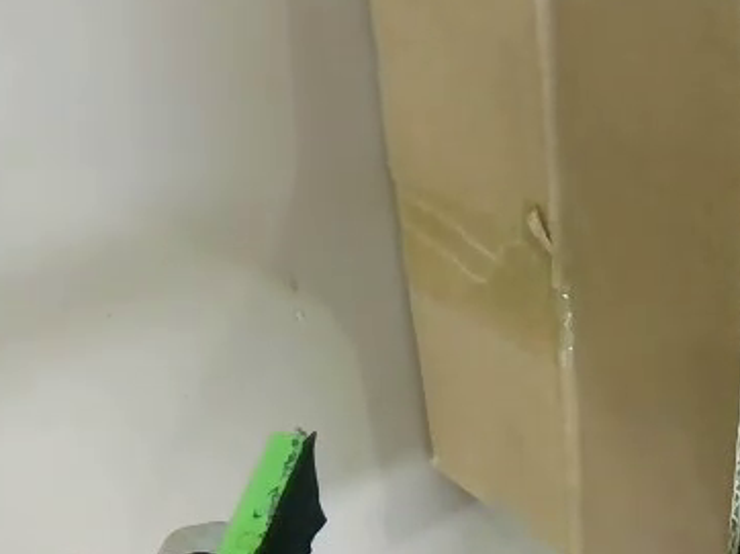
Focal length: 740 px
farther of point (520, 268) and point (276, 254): Point (276, 254)
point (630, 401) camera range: 161 mm
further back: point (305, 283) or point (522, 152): Point (305, 283)
